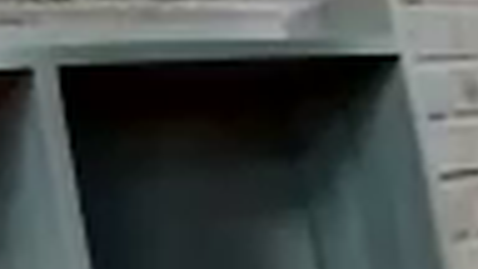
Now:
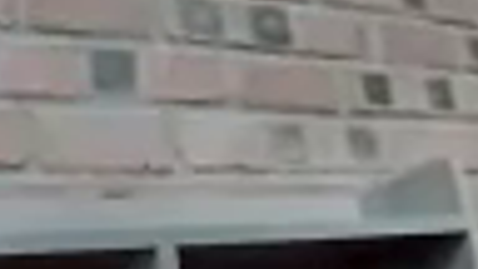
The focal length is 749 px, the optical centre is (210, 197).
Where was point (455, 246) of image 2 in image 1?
[387, 77]
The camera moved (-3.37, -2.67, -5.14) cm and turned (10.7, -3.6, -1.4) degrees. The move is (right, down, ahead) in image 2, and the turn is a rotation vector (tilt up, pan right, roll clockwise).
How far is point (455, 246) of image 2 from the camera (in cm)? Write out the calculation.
In image 1: (387, 77)
Lens distortion: too large to triangulate
Depth by eye: about 55.8 cm
